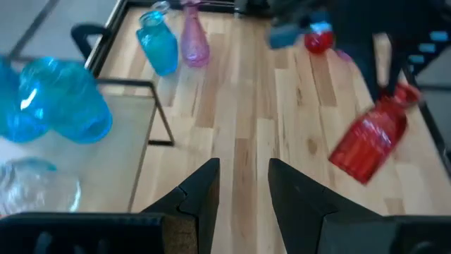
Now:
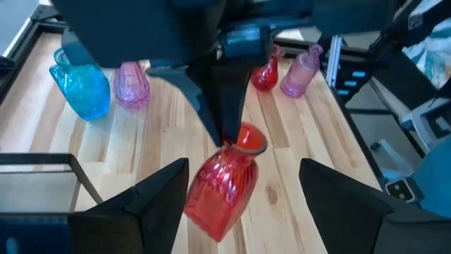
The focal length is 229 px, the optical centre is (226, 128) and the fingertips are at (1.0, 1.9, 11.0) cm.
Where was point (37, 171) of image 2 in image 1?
[129, 96]
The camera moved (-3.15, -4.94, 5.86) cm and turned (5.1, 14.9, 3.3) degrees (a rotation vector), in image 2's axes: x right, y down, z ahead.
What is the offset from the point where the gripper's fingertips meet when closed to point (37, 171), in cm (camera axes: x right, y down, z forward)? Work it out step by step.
In image 1: (129, 96)
Lens distortion: small
With the camera's turn undone = (129, 96) rotated by (-5.1, -14.9, -3.3) degrees = (48, 122)
Parallax in y = 122 − 171 = -49 px
Pixels from centre = 122 − 128 = -6 px
Depth = (focal length × move down − pixels from centre × move ahead) / parallax = (229 × (-4.94) − (-6) × 5.86) / (-49) = (-1131.26 − (-35.16)) / (-49) = -1096.1 / (-49) = 22.4 cm
Right of the camera ≈ -18.8 cm
Down from the camera ≈ 4.2 cm
From the fingertips = (right, down, depth) − fingertips = (-18.8, 4.2, 22.4) − (1.0, 1.9, 11.0) = (-19.8, 2.3, 11.4) cm
Between the fingers? no
